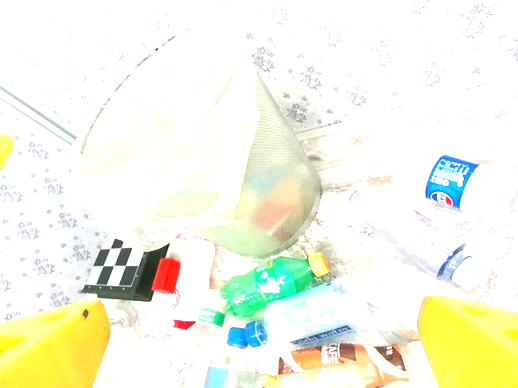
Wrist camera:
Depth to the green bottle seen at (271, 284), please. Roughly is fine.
Somewhere near 42cm.
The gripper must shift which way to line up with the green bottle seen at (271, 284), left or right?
It's right for the green bottle seen at (271, 284).
